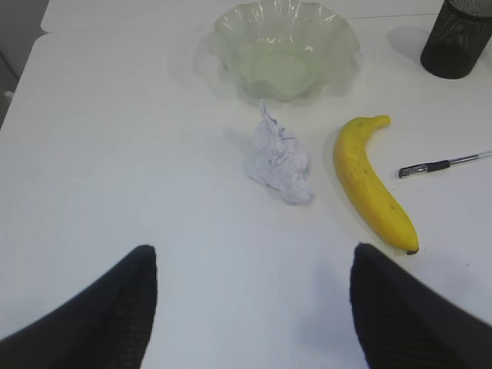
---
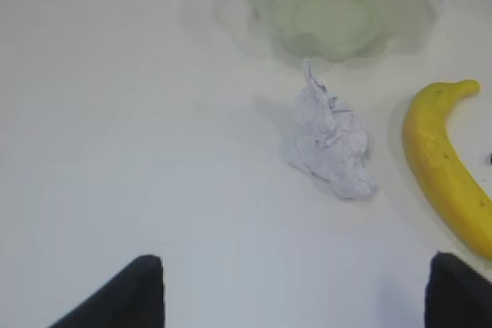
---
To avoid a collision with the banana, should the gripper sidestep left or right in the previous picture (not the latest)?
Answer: Left.
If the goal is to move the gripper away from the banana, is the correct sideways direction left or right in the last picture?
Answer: Left.
